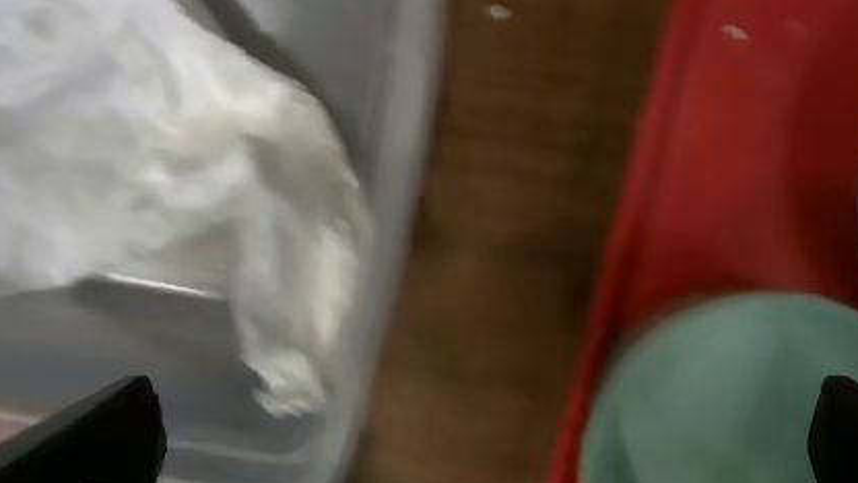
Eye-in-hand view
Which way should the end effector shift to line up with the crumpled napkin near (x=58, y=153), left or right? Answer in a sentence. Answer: To line up with the crumpled napkin near (x=58, y=153), the gripper must shift left.
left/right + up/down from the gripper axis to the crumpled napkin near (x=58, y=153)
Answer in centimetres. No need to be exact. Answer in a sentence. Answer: The gripper should go 15 cm to the left and 2 cm down.
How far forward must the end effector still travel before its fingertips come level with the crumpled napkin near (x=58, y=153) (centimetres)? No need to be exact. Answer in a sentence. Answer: Only counting the approach direction, the crumpled napkin near (x=58, y=153) is forward of the fingertip plane by 14 cm.
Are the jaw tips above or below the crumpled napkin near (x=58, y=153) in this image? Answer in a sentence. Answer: The jaw tips appear below the crumpled napkin near (x=58, y=153) in the image.
